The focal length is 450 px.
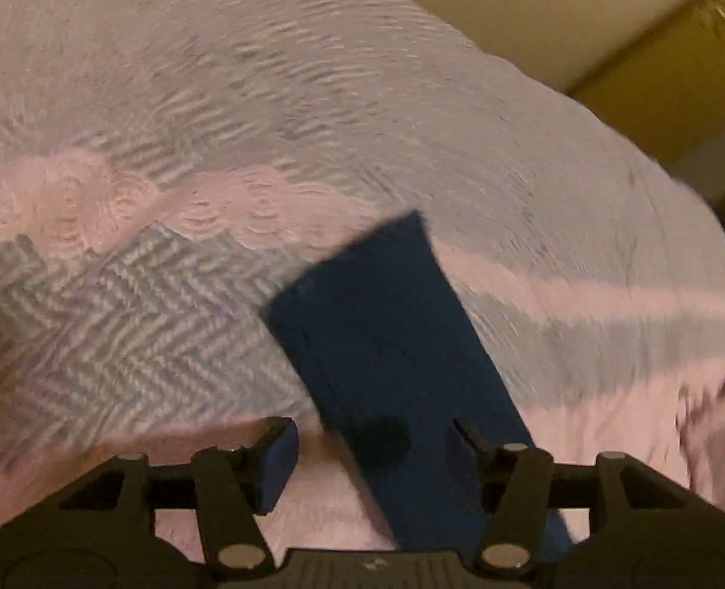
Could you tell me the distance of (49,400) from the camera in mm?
101

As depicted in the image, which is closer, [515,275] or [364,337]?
[364,337]

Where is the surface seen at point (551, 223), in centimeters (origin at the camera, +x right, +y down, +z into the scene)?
(14.0, -5.4, 31.3)

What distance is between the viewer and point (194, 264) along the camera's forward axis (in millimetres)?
140

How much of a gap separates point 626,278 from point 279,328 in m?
0.344

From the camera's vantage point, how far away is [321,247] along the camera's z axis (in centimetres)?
17.2

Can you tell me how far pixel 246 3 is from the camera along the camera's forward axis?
19.5 centimetres

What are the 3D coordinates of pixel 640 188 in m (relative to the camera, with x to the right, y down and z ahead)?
(0.329, -0.131, 0.454)

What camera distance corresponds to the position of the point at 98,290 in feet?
0.389

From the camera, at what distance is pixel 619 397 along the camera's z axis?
0.306 m

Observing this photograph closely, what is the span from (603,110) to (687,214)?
1202mm

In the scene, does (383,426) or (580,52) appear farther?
(580,52)

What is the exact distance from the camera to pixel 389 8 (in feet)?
0.868

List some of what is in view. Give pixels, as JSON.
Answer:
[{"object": "narrow navy sleeve", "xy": [396, 368]}, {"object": "pale blanket", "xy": [153, 113]}]

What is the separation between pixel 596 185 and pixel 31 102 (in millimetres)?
437

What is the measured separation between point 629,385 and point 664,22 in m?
1.469

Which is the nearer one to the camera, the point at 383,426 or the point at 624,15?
the point at 383,426

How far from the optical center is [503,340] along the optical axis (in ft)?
0.756
